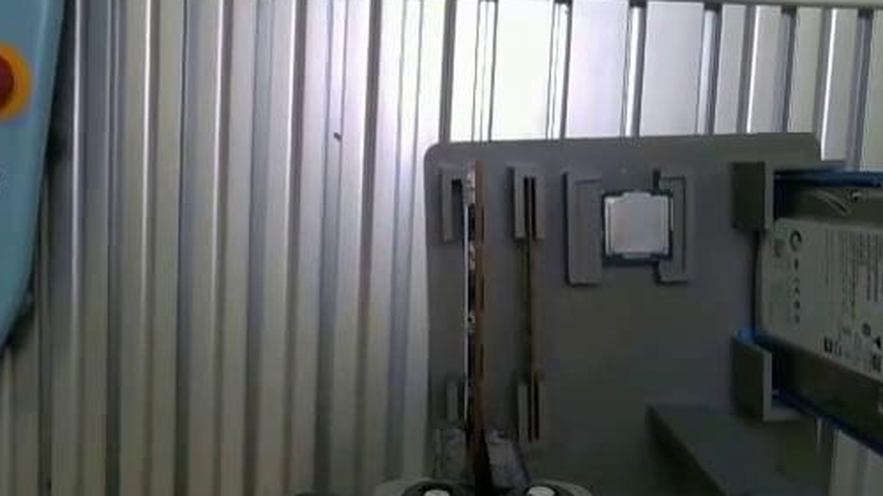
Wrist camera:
[request] I'm wondering whether the square silver processor chip near (636,216) is less wide than 6 cm. True or false?
[reply] true
[request] What's the straight distance from the grey parts tray near (640,313) over to the square silver processor chip near (636,216) (cm)? Round it.
[reply] 5 cm
[request] Tell me the distance from the viewpoint to the square silver processor chip near (636,216). Answer in cm. Round it.
[reply] 35 cm
